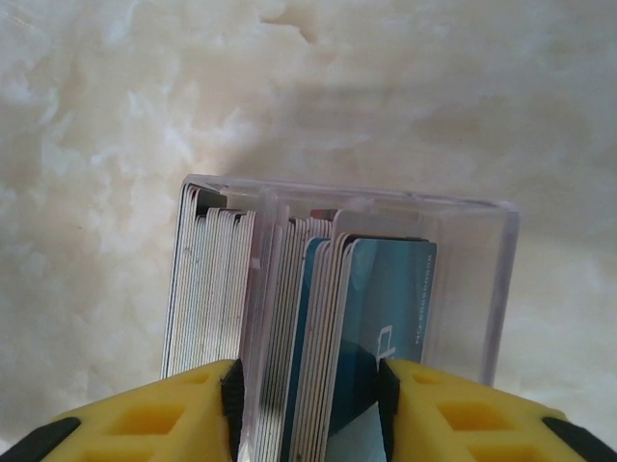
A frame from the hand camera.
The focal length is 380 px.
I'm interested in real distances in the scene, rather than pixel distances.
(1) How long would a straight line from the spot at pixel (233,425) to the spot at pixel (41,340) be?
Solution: 19 centimeters
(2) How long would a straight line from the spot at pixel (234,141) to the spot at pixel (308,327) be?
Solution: 11 centimeters
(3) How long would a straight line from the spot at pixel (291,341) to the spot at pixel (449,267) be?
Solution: 7 centimeters
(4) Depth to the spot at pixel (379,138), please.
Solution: 15 centimeters
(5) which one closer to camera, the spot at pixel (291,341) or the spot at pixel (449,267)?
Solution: The spot at pixel (291,341)
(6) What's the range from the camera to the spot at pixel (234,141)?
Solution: 17 centimeters
